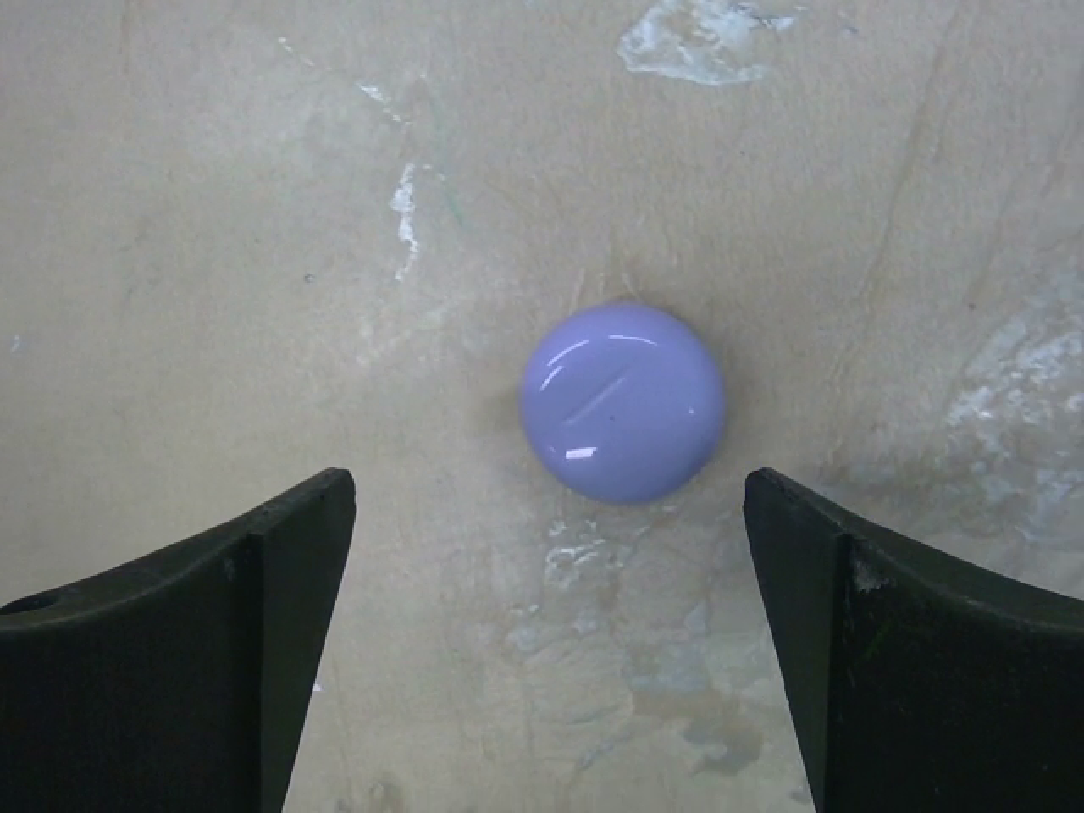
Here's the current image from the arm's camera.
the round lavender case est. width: 0.047 metres.
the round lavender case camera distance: 0.153 metres.
